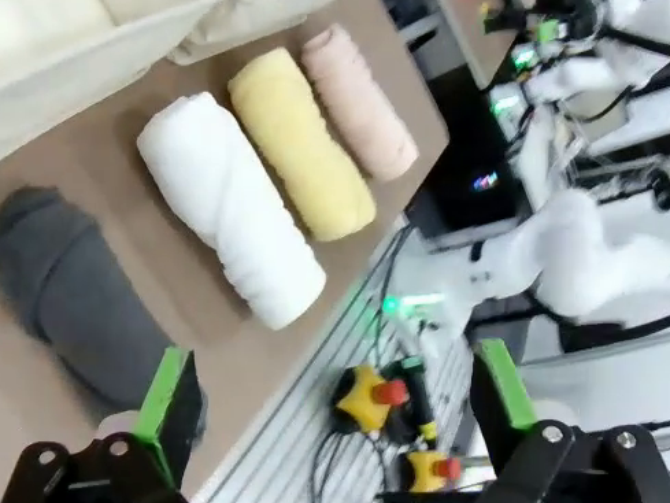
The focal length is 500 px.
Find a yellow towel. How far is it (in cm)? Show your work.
Pixel: (271, 97)
Endpoints: (251, 62), (350, 233)
Size in the image = √((350 − 251)² + (233 − 62)²) = 198 px
True size ≈ 20.7 cm
Distance = focal length × true size ÷ size in the image = 500 × 20.7 ÷ 198 = 52.3 cm
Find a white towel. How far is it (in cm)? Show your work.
Pixel: (211, 177)
Endpoints: (168, 108), (298, 316)
Size in the image = √((298 − 168)² + (316 − 108)²) = 245 px
True size ≈ 20.7 cm
Distance = focal length × true size ÷ size in the image = 500 × 20.7 ÷ 245 = 42.2 cm
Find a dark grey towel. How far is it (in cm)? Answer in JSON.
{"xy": [65, 285], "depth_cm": 27.1}
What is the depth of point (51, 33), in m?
0.359
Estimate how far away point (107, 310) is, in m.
0.288
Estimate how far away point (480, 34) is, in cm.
187.2
